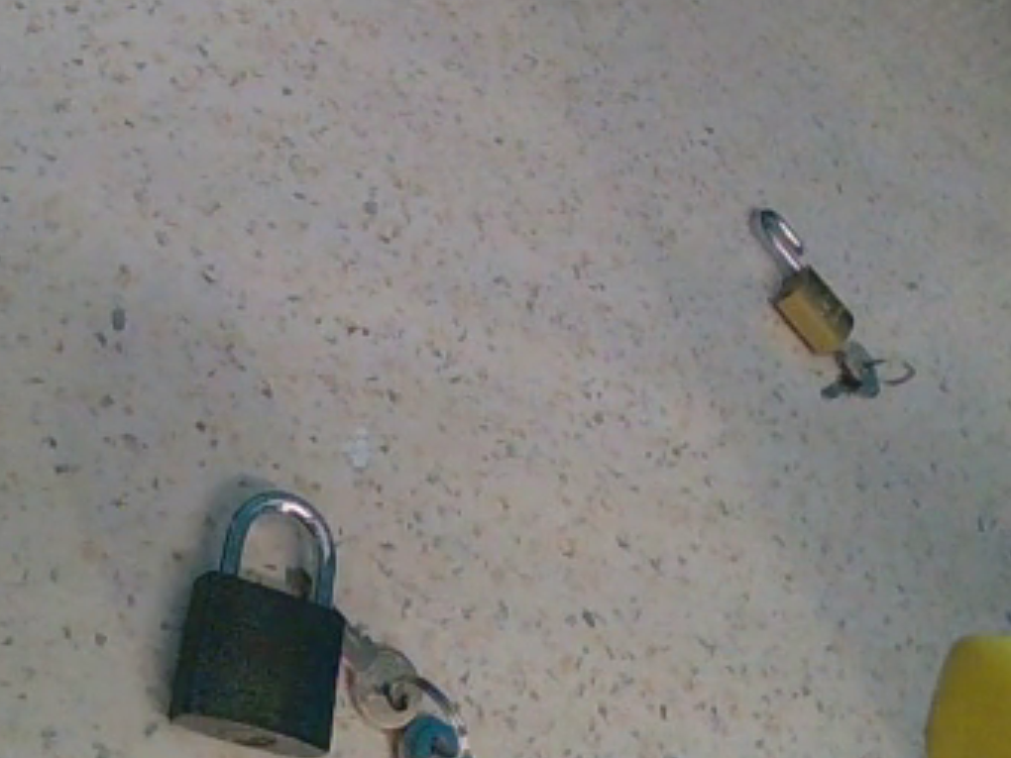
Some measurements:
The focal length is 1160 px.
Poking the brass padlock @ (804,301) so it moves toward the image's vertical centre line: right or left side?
right
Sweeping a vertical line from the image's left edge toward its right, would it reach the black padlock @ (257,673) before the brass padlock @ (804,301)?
yes
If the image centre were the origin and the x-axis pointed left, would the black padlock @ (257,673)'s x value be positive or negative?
positive
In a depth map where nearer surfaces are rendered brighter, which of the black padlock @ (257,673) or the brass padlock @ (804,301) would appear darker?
the brass padlock
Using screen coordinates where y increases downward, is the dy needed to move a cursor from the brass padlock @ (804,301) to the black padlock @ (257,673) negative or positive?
positive
